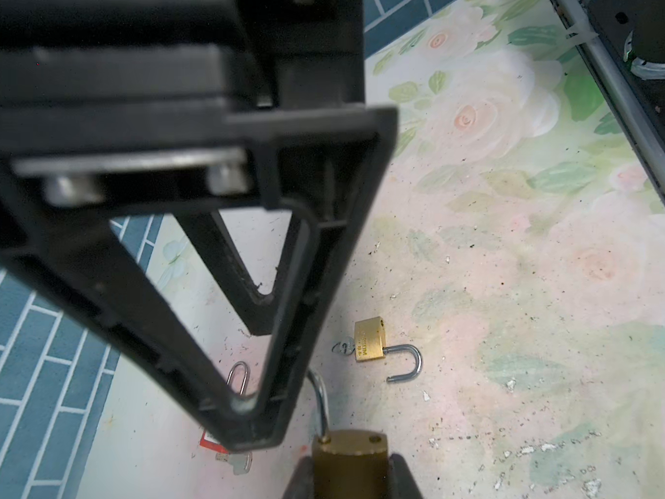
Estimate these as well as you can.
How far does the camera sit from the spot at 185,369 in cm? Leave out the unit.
6.9
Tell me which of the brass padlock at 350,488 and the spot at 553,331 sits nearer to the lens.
brass padlock at 350,488
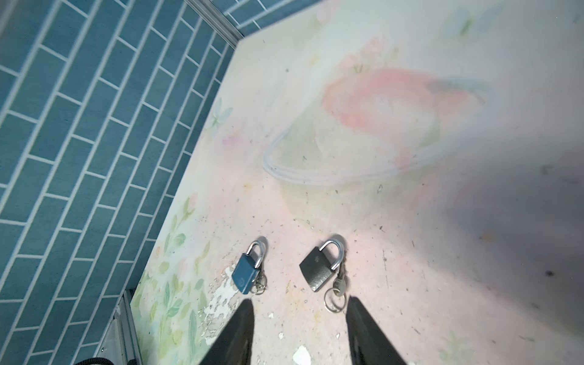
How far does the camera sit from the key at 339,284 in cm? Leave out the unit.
19.9
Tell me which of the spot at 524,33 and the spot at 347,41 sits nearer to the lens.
spot at 524,33
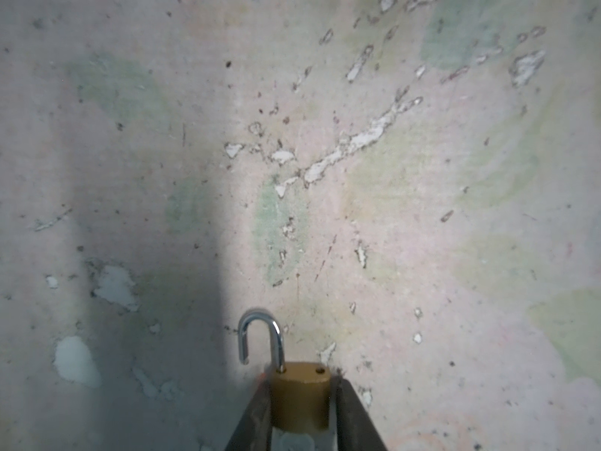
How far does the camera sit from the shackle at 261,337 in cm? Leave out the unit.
9.1
